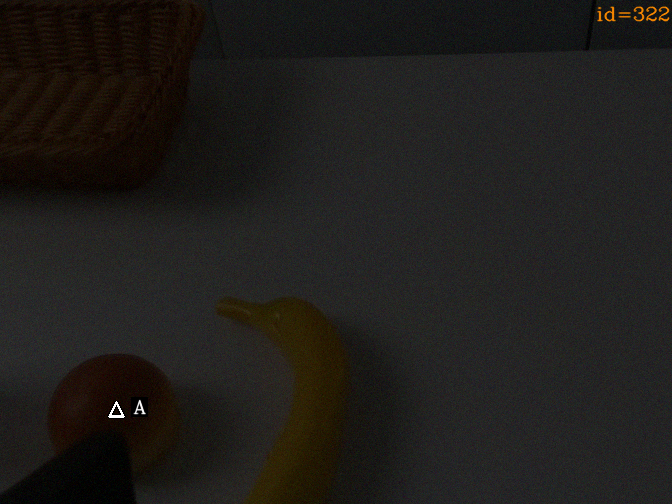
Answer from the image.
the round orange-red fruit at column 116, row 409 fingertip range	302 mm.
